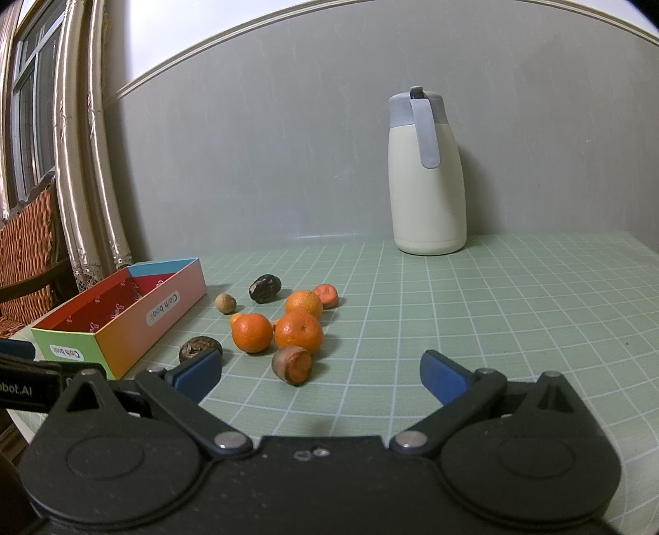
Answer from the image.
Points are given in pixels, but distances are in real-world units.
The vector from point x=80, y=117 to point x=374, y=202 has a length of 0.896 metres.
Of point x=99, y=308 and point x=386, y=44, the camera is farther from point x=386, y=44.
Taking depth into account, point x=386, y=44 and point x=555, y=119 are 0.372 metres apart.
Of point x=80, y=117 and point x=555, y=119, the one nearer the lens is point x=555, y=119.
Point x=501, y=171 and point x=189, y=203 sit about 0.730 metres from each other.
